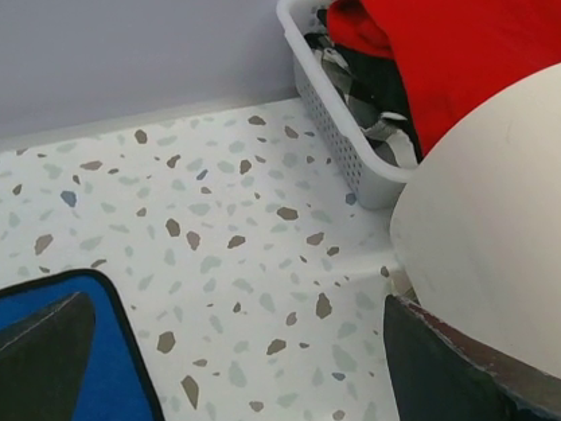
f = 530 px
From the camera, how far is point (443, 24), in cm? 46.2 cm.
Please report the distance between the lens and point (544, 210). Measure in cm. Estimated at 29.3 cm.
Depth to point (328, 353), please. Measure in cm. I'd say 44.2 cm.
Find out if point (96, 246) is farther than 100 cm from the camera no
